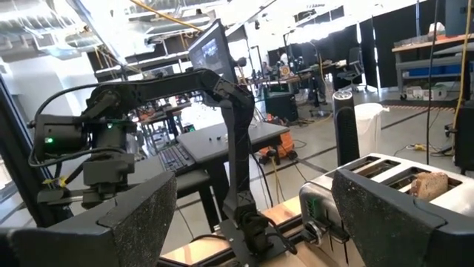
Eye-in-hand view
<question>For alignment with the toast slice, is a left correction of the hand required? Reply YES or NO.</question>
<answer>NO</answer>
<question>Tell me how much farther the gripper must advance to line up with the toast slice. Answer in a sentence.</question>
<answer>The toast slice is 10.1 inches ahead.</answer>
